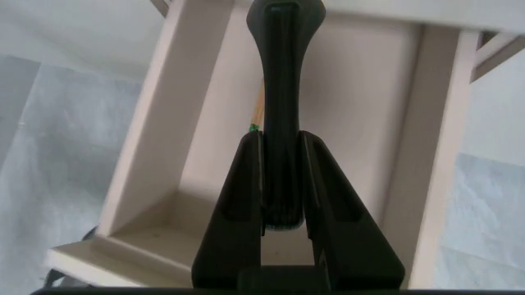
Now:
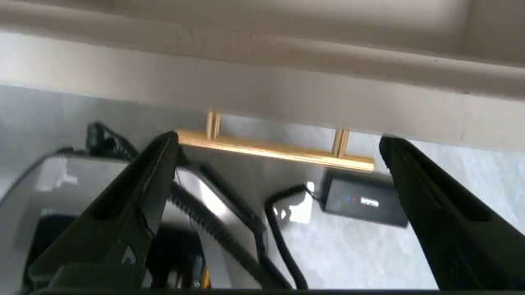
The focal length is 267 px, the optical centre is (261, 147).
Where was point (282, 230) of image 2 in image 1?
out of view
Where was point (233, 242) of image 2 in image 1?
out of view
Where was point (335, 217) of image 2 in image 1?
out of view
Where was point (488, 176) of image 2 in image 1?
out of view
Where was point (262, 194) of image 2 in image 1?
out of view
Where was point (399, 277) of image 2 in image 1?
out of view
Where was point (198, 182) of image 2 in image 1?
out of view
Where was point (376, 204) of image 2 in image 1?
out of view
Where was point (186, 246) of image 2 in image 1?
out of view
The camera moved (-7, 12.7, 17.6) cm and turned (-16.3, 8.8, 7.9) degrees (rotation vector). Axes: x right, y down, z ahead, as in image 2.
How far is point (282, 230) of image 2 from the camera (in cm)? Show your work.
In image 1: out of view, so can't triangulate
Estimated depth ≈ 71.2 cm
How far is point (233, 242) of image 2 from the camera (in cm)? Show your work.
In image 1: out of view, so can't triangulate
Estimated depth ≈ 42.7 cm
